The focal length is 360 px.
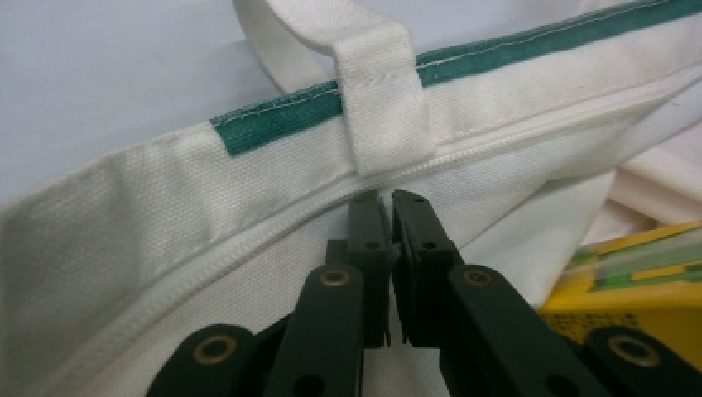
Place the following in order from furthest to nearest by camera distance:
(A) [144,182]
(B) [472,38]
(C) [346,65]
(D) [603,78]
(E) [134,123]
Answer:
(B) [472,38] → (E) [134,123] → (D) [603,78] → (C) [346,65] → (A) [144,182]

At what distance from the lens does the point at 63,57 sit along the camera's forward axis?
0.483 feet

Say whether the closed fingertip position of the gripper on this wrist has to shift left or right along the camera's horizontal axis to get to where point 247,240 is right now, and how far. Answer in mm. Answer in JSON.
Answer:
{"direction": "left", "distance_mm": 31}

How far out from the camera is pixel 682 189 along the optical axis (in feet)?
0.484

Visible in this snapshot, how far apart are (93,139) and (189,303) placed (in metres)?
0.110

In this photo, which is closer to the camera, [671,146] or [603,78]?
[603,78]

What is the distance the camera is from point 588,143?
0.103m

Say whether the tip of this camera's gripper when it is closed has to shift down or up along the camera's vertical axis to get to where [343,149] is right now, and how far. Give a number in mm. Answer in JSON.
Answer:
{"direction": "up", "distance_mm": 19}

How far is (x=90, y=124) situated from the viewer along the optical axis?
5.49 inches

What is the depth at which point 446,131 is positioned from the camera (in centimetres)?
9.6

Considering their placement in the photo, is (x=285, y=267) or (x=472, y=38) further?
(x=472, y=38)

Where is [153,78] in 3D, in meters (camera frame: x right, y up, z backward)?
(-0.085, 0.051, -0.152)

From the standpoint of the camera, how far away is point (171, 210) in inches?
2.52

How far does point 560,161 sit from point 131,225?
10.5cm

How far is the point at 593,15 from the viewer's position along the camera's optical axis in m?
0.109

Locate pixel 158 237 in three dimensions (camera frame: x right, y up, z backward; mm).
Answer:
(-34, -7, -63)

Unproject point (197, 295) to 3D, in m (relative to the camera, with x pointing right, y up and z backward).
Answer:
(-0.027, -0.017, -0.064)

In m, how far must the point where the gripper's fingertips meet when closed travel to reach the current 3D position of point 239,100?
0.090

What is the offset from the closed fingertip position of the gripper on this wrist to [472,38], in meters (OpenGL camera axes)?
(0.060, 0.099, -0.092)

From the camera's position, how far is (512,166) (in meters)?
0.100

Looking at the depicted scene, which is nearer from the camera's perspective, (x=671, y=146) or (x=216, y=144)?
(x=216, y=144)

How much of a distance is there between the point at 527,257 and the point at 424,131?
0.043 meters

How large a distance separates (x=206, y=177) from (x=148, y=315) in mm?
27

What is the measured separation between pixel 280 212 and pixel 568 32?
0.099 metres

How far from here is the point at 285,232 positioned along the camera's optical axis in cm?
8.1

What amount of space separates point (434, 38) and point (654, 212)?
137mm

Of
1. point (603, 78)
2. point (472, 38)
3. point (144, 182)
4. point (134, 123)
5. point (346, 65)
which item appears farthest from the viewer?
point (472, 38)
